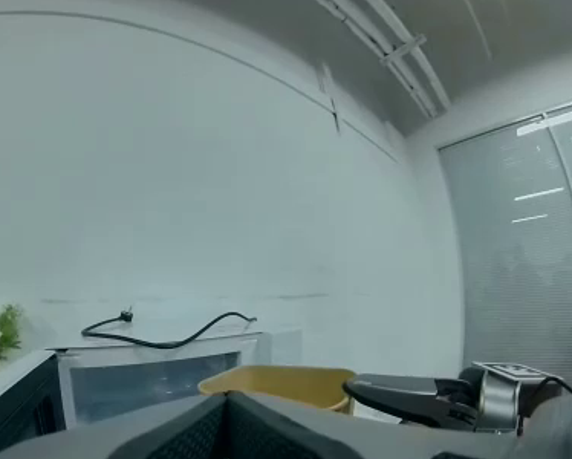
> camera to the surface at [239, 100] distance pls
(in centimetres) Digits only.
107
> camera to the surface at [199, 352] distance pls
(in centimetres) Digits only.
34
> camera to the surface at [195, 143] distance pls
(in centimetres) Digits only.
84
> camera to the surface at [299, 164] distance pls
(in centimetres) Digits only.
121
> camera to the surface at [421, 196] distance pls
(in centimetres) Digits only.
262
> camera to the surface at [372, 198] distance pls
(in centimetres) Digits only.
168
